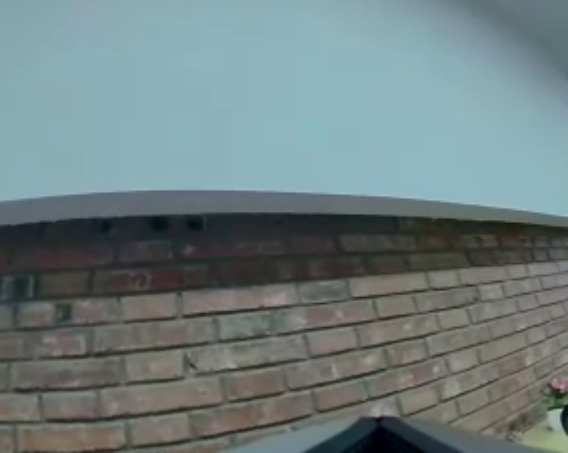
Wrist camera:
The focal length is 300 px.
In this photo, of pixel (322, 205) and pixel (444, 145), the more distant one is pixel (444, 145).
Pixel (284, 91) is at a depth of 70 cm.
The z-distance from the camera to pixel (528, 423) is 58 cm.
